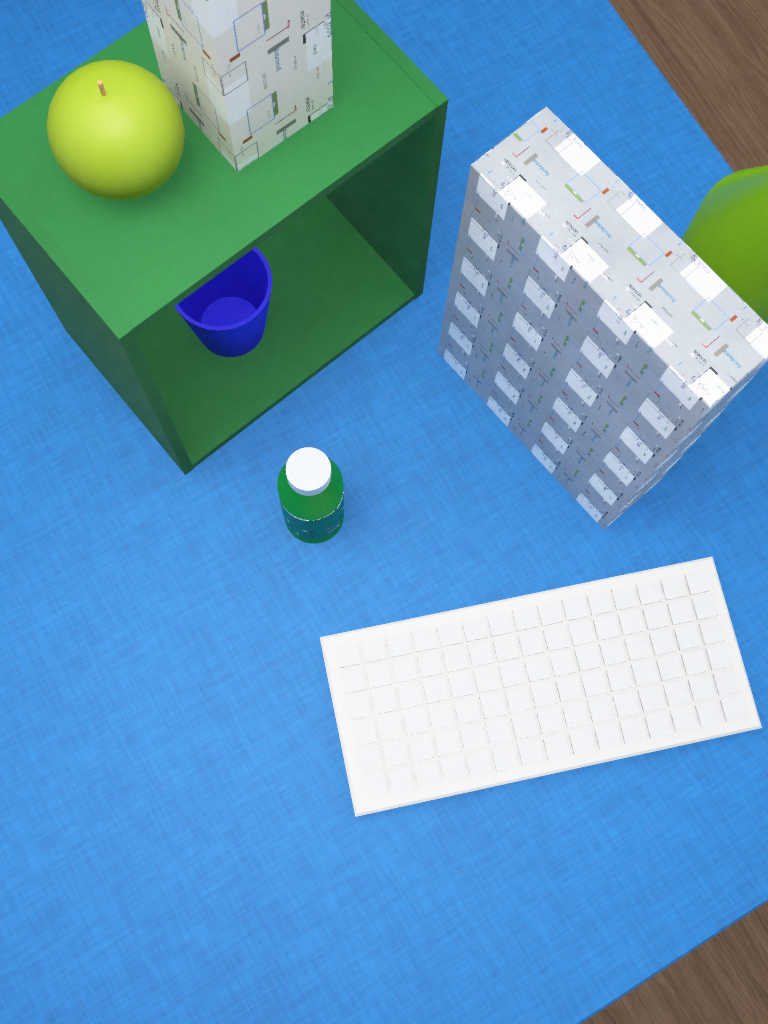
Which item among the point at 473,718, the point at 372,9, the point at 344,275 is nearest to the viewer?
the point at 473,718

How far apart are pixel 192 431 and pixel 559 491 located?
0.29m

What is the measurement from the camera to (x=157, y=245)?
65.6 centimetres

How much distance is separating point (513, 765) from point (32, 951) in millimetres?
358

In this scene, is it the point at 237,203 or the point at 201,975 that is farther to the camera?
the point at 201,975

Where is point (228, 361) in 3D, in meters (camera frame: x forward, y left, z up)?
(0.909, 0.122, 0.118)

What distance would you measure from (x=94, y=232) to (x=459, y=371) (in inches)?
13.49

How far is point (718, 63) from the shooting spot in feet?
6.67

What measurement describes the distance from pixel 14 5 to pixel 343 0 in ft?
1.43

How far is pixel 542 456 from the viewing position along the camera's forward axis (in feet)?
2.92

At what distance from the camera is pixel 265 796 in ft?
2.74

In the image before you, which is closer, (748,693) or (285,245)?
(748,693)

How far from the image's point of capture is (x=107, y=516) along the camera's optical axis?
34.78 inches

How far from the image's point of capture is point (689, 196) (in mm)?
966

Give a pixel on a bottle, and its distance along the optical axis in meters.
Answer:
(311, 496), 0.785 meters

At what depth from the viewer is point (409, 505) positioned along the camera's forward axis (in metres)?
0.89

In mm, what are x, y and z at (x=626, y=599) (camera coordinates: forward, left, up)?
(860, -179, -65)

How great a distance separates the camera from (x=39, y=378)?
35.84 inches

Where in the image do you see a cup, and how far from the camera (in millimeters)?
(231, 306), 917 millimeters
